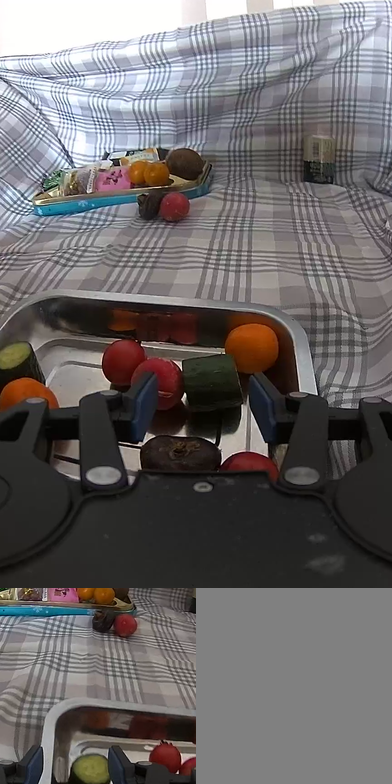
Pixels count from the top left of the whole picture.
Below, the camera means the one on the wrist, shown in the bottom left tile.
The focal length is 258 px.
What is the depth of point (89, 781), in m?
0.193
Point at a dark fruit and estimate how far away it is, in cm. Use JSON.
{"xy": [103, 621], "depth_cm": 43.1}
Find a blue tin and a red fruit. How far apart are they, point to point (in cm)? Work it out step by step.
Blue tin: at (40, 609), depth ≈ 46.0 cm
Red fruit: at (125, 625), depth ≈ 42.3 cm
Difference in the image plane ≈ 15.5 cm
Depth difference = 46.0 - 42.3 = 3.7 cm
Straight-line distance = sqrt(difference in the image plane^2 + depth difference^2) = sqrt(15.5^2 + 3.7^2) = 15.9 cm
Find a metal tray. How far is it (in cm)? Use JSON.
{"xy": [48, 739], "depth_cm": 23.2}
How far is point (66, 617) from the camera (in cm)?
44.5
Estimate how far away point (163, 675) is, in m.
0.355
